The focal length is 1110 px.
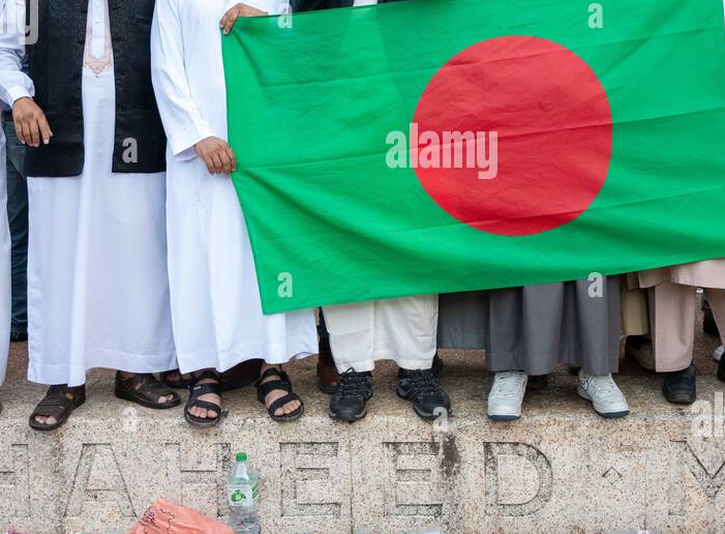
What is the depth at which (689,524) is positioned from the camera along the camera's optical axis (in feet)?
12.8

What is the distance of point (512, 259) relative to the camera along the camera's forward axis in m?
3.97

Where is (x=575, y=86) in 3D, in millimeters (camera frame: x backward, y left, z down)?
(-3950, -770, -651)

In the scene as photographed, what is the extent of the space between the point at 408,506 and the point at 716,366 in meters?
1.50

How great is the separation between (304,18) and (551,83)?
0.93 m

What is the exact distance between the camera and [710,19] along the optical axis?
3901 mm

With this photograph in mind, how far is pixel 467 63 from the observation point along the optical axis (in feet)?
13.0

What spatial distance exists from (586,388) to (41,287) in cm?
202

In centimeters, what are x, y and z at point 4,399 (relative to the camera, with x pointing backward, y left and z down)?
(-431, 133, 49)

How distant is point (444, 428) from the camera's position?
3917 millimetres

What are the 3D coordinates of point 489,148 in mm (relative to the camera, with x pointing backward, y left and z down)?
(-3982, -460, -427)

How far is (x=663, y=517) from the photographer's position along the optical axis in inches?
154

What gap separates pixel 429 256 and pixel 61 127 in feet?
4.60

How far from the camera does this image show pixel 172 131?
402cm

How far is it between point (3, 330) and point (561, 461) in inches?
81.4

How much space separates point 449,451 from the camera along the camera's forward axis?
3.93 metres

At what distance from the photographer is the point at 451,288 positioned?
4.00 m

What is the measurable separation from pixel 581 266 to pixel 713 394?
2.26ft
